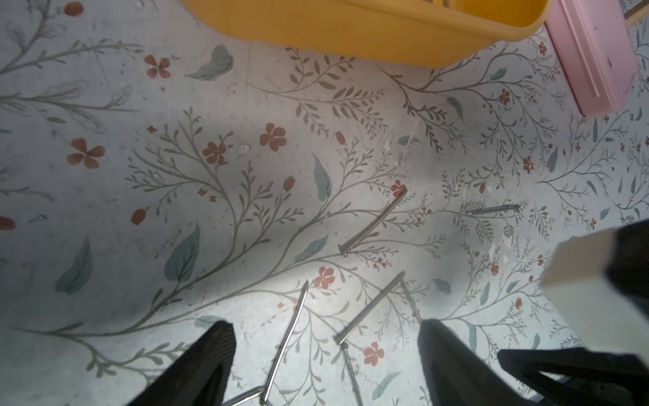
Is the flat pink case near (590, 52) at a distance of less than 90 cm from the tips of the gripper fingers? yes
